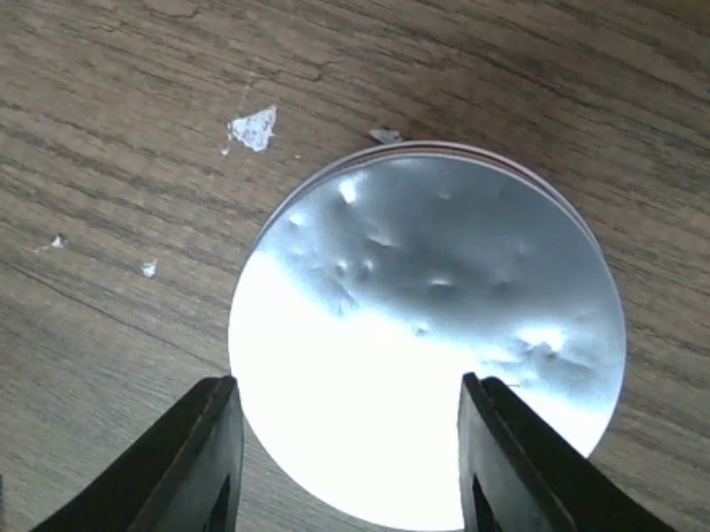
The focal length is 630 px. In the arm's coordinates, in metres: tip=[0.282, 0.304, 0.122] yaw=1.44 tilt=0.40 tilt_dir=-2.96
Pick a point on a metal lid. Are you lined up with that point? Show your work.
Metal lid: pixel (422, 264)
Where the gripper would land: (371, 341)
Gap right in the picture ≈ 0.011 m
Gap up in the picture ≈ 0.017 m
Picture right, in the arm's axes = (cos(yaw), sin(yaw)) = (cos(1.44), sin(1.44)) = (0.130, 0.991)
Picture up, in the arm's axes = (-sin(yaw), cos(yaw)) = (-0.991, 0.130)
Move = gap right × picture right + gap up × picture up = 0.011 × (0.130, 0.991) + 0.017 × (-0.991, 0.130) = (-0.015, 0.013) m
Target = tip + move = (0.282, 0.304) + (-0.015, 0.013) = (0.267, 0.317) m
Length of the move = √((-0.015)² + 0.013²) = 0.01985 m
Lined up (within 0.02 m)? 0.01985 < 0.02, so yes
